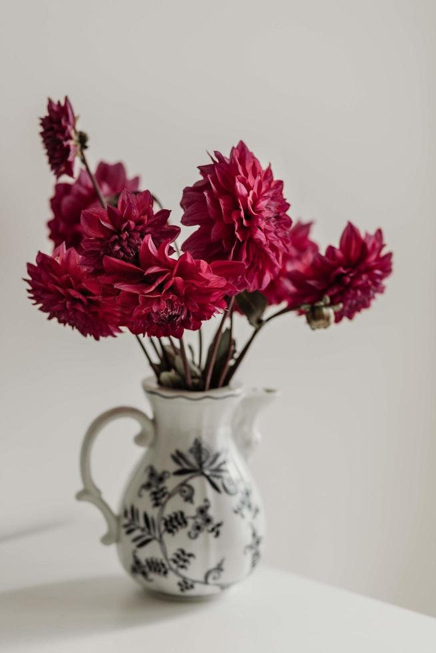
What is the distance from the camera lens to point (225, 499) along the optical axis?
83 centimetres

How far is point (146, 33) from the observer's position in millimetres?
1027

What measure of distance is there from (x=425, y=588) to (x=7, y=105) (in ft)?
3.81

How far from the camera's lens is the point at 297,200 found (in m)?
1.22

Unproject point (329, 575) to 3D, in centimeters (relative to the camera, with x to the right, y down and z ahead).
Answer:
(20, 44, 140)

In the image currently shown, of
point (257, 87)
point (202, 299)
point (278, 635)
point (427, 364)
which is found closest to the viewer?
point (202, 299)

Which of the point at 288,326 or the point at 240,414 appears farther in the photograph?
the point at 288,326

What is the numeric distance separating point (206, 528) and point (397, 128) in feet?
2.60

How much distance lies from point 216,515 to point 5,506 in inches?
12.7

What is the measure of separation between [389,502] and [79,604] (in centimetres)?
74

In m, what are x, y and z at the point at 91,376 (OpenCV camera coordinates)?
(-0.17, 0.07, 1.06)

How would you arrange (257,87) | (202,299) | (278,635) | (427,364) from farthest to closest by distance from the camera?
(427,364) > (257,87) > (278,635) > (202,299)

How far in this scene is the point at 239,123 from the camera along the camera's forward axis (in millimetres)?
1135

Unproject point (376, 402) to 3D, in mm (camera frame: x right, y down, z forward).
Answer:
(279, 134, 1385)

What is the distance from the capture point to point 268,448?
1271mm

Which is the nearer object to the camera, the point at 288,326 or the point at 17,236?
the point at 17,236

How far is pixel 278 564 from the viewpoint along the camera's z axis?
134cm

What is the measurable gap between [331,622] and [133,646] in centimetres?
21

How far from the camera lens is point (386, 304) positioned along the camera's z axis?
1356 mm

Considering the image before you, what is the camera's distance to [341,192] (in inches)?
49.8

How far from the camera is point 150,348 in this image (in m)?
1.12

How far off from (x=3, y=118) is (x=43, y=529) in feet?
1.74
